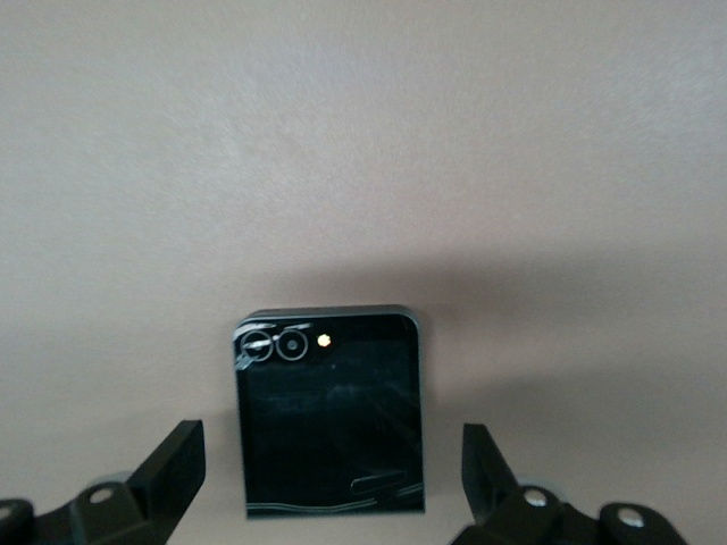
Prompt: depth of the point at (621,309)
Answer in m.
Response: roughly 0.176 meters

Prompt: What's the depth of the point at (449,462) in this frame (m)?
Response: roughly 0.183 meters

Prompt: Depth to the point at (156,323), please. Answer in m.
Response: roughly 0.178 meters

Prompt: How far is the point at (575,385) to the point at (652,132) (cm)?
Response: roughly 10.5 centimeters

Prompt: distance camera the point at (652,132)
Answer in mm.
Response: roughly 169 millimeters

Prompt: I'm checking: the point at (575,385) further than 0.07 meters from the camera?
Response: yes

